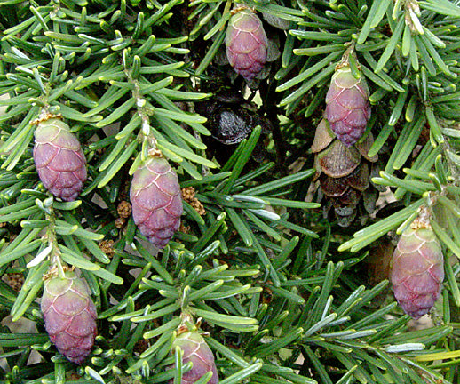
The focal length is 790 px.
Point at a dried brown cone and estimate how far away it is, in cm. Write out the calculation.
Location: (342, 172)
Edges: (325, 119), (352, 220)
Size in pixels = sqrt((352 - 325)^2 + (220 - 119)^2) = 105 px
Actual size ≈ 2.6 cm
Depth = focal length * actual size / size in pixels = 790 * 2.6 / 105 = 19.6 cm
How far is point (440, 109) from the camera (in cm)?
18.1
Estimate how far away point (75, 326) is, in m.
0.162
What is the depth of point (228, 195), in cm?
19.9
